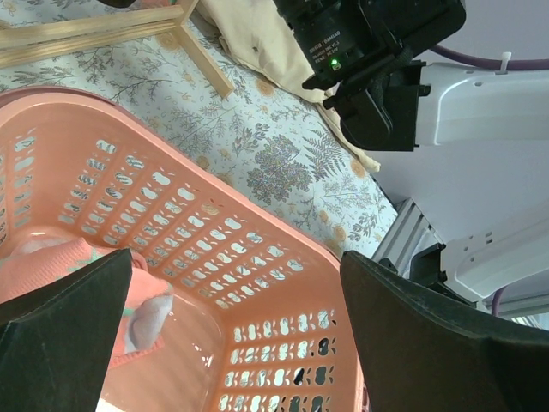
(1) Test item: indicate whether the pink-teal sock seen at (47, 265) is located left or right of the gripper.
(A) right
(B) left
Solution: (B)
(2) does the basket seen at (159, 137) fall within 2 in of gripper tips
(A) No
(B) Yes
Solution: (A)
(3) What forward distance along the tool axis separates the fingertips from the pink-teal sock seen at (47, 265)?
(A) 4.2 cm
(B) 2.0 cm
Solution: (A)
